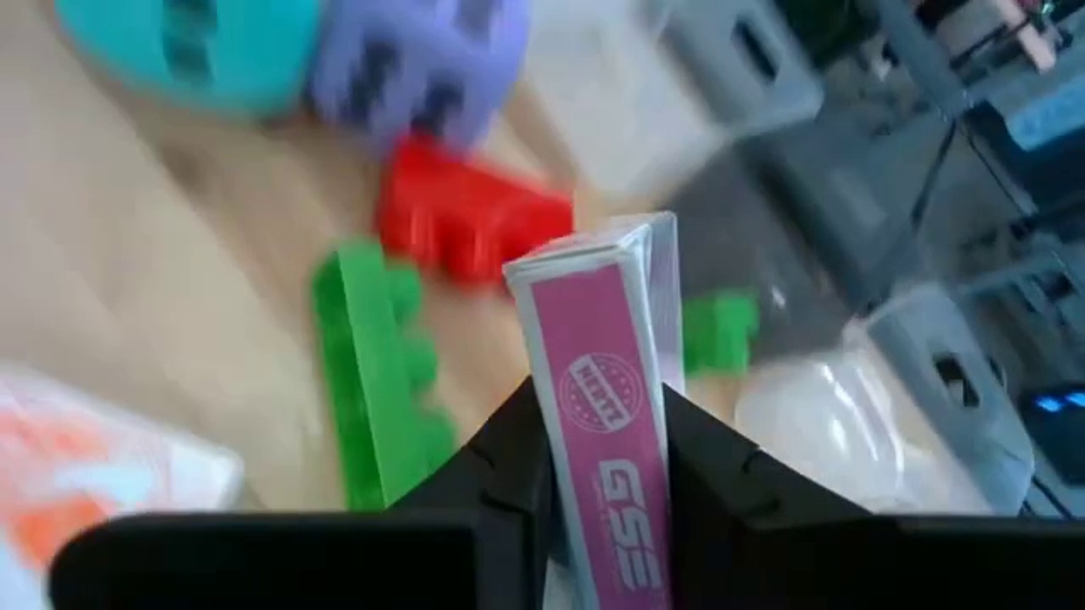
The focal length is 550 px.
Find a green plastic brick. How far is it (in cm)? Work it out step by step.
Pixel: (397, 439)
Opposite edges: (328, 383), (436, 363)
Apparent span = sqrt((436 - 328)^2 + (383 - 363)^2) = 110 px
Physical span: about 4.2 cm
Distance = focal length * physical span / apparent span = 550 * 4.2 / 110 = 21.0 cm
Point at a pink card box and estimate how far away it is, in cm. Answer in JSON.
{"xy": [594, 285], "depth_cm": 7.2}
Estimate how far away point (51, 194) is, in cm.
19.4
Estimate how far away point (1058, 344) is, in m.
3.087
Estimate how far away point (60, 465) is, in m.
0.155
